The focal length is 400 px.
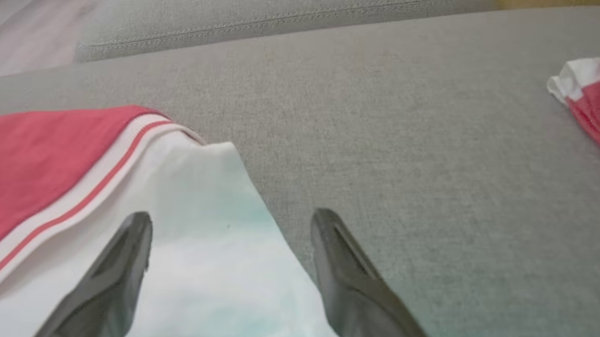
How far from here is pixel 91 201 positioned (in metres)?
0.142

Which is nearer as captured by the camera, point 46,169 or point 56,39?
point 46,169

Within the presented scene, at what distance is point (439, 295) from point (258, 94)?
0.499 feet

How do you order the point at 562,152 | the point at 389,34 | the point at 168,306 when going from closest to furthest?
the point at 168,306 → the point at 562,152 → the point at 389,34

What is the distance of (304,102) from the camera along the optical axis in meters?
0.231

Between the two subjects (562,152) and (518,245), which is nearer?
(518,245)

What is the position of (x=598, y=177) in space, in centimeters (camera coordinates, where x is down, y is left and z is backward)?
(0.4, -11.9, -18.0)

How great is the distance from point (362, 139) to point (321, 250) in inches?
4.46

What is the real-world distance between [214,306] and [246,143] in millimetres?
94

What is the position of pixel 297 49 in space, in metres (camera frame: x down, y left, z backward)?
(-0.087, 0.003, -0.301)

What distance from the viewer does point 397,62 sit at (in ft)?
0.882

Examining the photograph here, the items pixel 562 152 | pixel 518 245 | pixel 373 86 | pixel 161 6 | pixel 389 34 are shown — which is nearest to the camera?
pixel 518 245

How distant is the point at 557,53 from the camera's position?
0.274 meters

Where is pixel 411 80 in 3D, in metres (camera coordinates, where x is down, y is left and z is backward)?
(-0.051, -0.063, -0.249)

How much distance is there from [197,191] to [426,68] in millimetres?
174

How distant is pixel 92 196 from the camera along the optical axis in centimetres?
14.5

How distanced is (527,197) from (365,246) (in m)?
0.070

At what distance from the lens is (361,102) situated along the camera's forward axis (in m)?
0.229

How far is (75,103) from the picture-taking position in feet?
0.808

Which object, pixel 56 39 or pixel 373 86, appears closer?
pixel 373 86

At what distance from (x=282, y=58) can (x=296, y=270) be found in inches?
7.37

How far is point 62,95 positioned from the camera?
263 millimetres

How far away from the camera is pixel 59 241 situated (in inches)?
5.30
